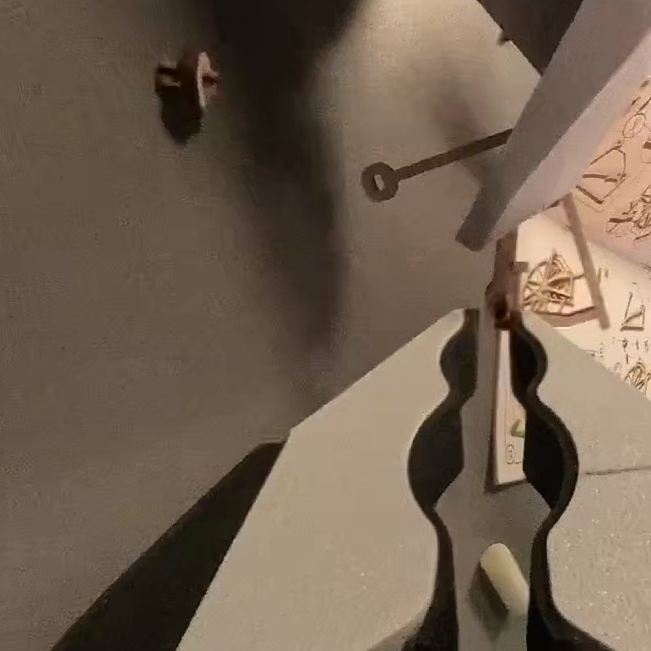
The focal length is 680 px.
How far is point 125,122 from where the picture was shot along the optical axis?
12.3 centimetres

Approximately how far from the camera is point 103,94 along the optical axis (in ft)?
0.40

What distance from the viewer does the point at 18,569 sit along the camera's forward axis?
11.1 cm

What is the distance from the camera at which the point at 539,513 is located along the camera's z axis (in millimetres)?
222

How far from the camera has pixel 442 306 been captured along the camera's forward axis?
0.18m

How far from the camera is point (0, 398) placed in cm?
11.0

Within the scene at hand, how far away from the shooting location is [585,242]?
0.778ft
